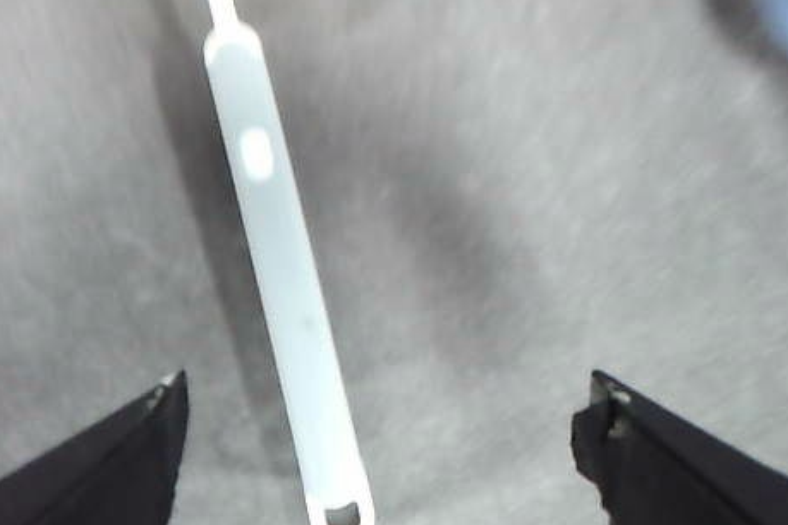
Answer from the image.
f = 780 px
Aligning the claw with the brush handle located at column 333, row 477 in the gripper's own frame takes 1.7 centimeters left and 7.6 centimeters down.
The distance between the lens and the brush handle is 23.2 centimeters.
